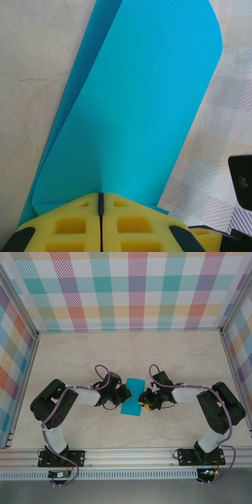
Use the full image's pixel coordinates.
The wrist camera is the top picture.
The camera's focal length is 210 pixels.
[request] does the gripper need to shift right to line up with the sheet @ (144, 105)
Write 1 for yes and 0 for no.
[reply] 1
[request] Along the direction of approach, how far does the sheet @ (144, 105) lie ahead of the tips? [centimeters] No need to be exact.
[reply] 2 centimeters
